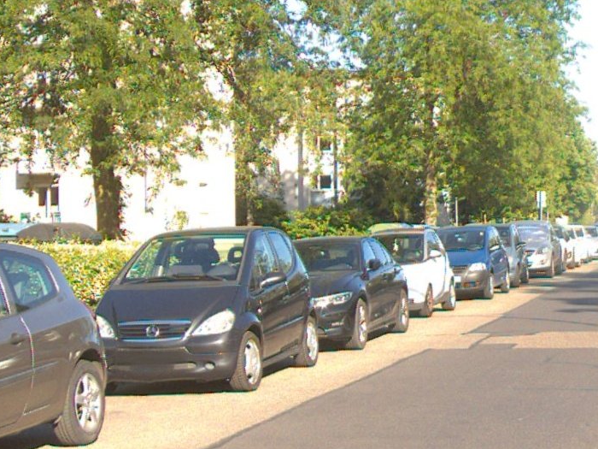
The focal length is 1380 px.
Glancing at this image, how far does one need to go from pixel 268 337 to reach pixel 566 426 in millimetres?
4232

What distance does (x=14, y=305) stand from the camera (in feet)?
31.3

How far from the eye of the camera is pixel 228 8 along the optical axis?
2854 cm

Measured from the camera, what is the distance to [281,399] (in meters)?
12.7

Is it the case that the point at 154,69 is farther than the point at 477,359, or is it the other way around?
the point at 154,69

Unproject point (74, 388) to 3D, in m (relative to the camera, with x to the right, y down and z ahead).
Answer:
(-1.59, 1.12, 10.10)

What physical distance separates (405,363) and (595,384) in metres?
3.27

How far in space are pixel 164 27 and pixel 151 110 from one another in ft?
6.48

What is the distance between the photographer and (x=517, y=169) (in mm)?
72586

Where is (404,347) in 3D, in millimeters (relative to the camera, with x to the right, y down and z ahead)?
(1369, 1520, 17808)

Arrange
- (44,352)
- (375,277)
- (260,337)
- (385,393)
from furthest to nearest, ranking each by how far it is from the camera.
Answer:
(375,277) → (260,337) → (385,393) → (44,352)

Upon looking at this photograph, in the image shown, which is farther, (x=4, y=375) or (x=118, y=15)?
(x=118, y=15)

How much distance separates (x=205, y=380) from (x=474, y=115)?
6395cm

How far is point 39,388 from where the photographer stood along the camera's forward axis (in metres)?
9.62

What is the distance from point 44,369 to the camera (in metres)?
9.73

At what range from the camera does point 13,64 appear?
26.3 meters

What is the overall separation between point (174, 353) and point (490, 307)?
544 inches

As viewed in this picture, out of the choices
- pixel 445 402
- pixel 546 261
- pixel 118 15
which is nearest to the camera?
pixel 445 402

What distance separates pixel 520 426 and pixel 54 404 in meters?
3.42

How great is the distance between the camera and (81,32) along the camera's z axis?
83.6 ft

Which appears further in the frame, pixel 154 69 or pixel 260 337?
pixel 154 69

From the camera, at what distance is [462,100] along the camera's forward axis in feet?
224

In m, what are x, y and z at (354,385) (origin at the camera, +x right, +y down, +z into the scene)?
(0.55, 1.50, 13.59)
